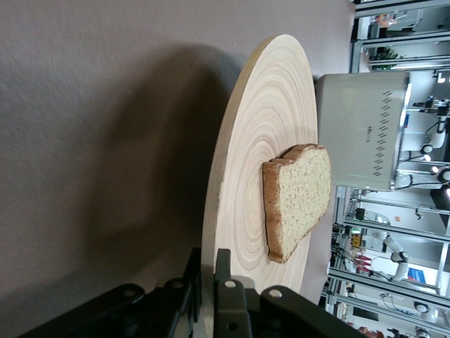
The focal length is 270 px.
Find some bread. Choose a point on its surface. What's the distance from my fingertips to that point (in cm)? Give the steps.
Where the fingertips would meet: pixel (210, 275), depth ≈ 16.4 cm
Bread: pixel (296, 179), depth ≈ 28.4 cm
Forward = object depth - fingertip depth = 28.4 - 16.4 = 12.0 cm
Right of the fingertips ≈ 8.2 cm
Down from the fingertips ≈ -5.5 cm
Straight-line distance = √(forward² + right² + down²) = √(12.0² + 8.2² + (-5.5)²) = 15.5 cm
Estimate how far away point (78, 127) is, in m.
0.130
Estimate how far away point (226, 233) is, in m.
0.201
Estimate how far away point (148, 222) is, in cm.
17.9
